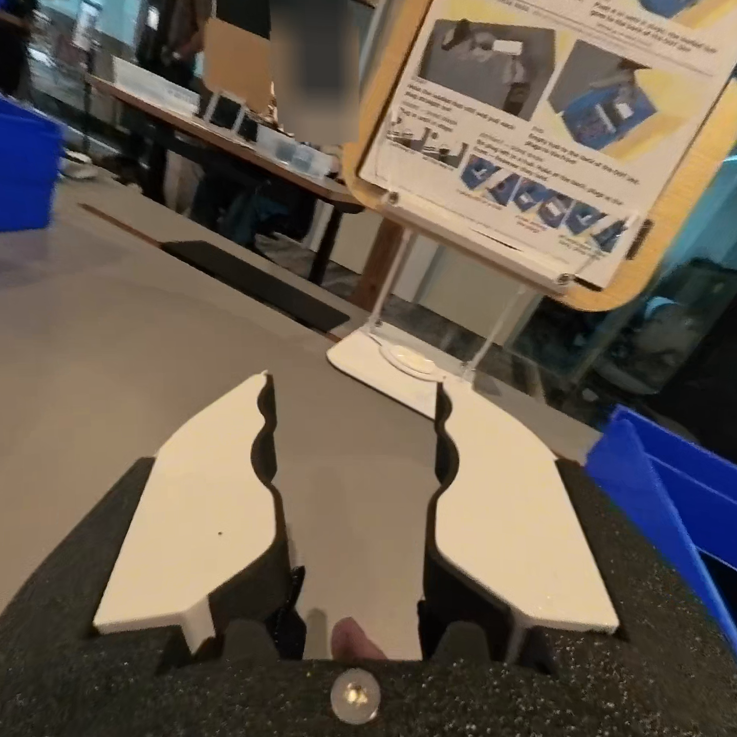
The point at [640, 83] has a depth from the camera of 42.8 cm.
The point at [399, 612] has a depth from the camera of 20.8 cm.
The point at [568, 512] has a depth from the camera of 7.6 cm.
